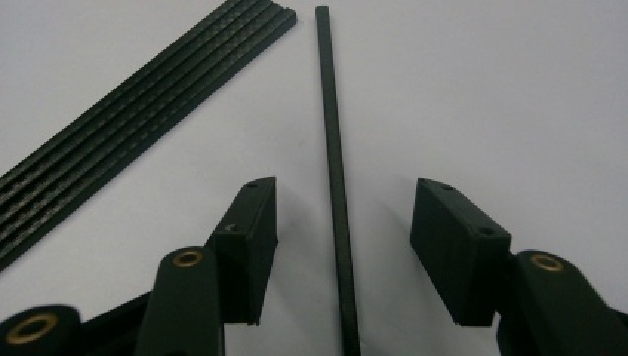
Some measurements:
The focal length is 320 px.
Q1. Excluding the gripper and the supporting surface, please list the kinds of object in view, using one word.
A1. Rods

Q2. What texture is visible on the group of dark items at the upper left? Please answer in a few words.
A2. A woven, checkered texture

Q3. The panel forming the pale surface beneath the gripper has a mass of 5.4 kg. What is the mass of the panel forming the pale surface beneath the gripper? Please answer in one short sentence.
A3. The panel has a mass of 5.4 kg.

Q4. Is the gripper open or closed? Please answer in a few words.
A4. The gripper is open

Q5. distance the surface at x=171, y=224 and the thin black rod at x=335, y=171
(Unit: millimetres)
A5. About 62 mm.

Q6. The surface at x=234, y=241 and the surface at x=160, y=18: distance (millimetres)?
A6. About 143 mm.

